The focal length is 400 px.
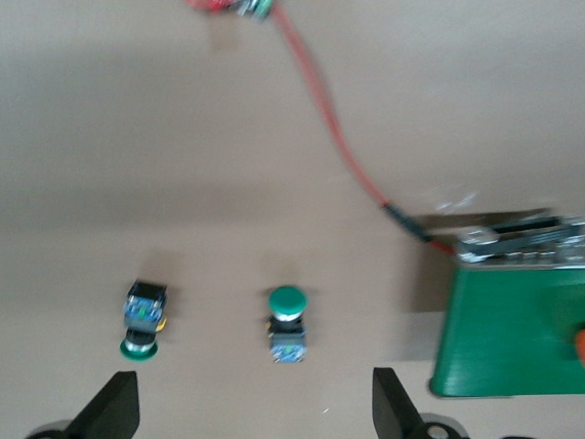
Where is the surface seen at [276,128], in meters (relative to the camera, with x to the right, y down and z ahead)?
(-0.014, -0.076, 0.336)

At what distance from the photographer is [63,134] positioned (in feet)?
1.081

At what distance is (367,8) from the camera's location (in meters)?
0.300

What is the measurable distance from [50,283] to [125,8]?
272 millimetres

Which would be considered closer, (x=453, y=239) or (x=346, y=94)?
(x=346, y=94)

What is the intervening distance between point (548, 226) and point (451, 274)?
0.098 metres

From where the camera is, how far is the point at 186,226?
0.373 metres

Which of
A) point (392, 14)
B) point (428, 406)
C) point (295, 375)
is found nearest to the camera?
point (392, 14)

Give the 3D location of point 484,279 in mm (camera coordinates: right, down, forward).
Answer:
(159, 50, 330)

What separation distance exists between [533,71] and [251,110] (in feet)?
0.757

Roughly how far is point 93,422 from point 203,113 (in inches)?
10.29

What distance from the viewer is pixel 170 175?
0.350 metres

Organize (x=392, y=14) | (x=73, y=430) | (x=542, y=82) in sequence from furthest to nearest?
1. (x=542, y=82)
2. (x=392, y=14)
3. (x=73, y=430)

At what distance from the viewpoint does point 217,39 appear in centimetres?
30.4

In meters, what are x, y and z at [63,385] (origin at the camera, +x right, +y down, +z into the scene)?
(-0.271, 0.195, 0.454)

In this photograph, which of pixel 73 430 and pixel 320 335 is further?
pixel 320 335

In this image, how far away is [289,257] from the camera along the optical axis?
0.393m

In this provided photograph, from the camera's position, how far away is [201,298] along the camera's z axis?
41.0cm

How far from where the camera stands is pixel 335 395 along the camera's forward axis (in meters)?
0.481

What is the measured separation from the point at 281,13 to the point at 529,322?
33.2cm

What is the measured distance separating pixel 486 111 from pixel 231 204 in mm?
234

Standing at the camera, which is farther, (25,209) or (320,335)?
(320,335)

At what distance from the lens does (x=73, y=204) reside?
1.172ft
